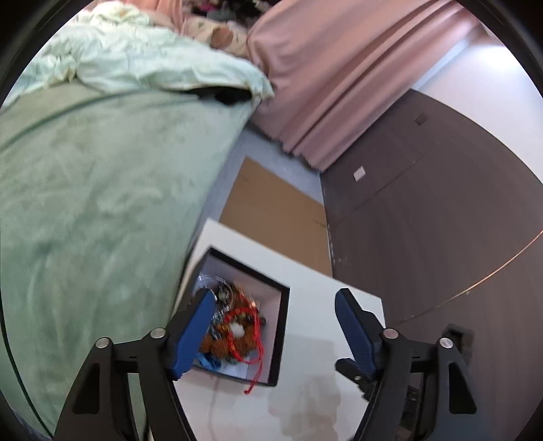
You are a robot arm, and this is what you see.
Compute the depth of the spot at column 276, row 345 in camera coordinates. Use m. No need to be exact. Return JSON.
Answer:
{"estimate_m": 0.19}
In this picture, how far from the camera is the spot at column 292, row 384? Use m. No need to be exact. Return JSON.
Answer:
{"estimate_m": 0.22}
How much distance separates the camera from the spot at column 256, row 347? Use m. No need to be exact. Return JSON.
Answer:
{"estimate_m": 0.19}
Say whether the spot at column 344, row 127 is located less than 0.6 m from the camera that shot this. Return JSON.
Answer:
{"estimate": false}
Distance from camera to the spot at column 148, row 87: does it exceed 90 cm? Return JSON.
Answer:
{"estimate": false}
